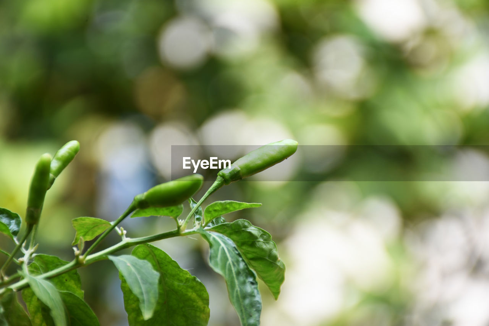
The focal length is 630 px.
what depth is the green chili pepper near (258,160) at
~22.5 centimetres
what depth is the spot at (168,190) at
~20.0 centimetres
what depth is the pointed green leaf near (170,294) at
~23.5 centimetres
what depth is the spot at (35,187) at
~20.4 centimetres
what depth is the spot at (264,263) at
~23.5 centimetres
